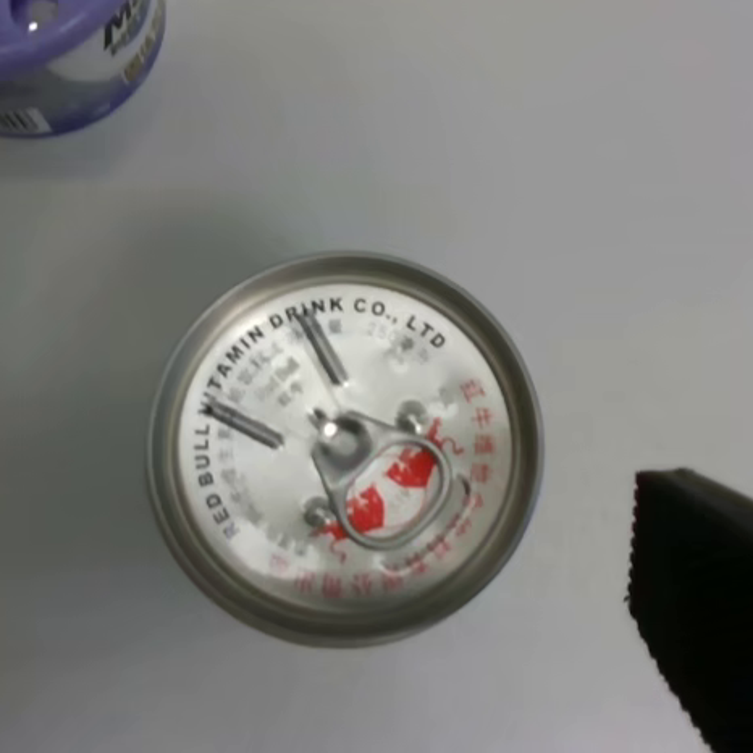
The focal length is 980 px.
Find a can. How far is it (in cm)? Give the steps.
Location: (346, 437)
Opposite edges: (147, 450), (542, 450)
Size in the image = 542 - 147 = 395 px
Real size: about 5.8 cm
Depth = focal length * real size / size in the image = 980 * 5.8 / 395 = 14.4 cm
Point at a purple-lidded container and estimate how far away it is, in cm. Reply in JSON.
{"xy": [23, 57], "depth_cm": 19.4}
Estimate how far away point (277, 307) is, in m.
0.148
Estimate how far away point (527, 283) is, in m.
0.235
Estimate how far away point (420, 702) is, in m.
0.214
